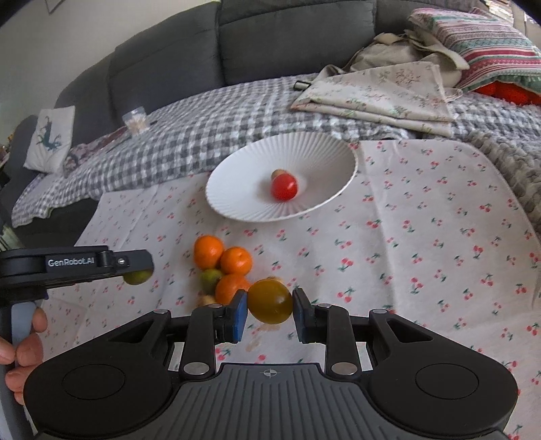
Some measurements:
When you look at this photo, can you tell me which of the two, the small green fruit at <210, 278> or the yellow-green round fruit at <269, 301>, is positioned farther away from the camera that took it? The small green fruit
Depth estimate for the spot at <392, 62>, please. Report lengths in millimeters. 464 mm
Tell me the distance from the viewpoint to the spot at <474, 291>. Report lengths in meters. 0.183 m
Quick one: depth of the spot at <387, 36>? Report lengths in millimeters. 518 mm
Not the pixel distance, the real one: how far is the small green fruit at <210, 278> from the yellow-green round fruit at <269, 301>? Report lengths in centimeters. 15.0 cm
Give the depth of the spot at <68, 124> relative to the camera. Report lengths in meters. 0.898 m
